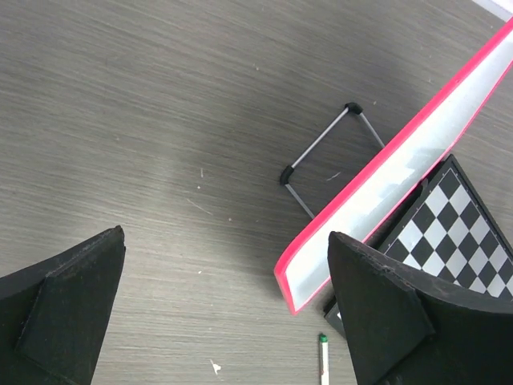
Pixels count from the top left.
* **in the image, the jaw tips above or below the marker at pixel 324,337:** above
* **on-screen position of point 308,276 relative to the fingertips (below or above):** below
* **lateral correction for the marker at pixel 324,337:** right
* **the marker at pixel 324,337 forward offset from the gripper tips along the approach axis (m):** 0.077
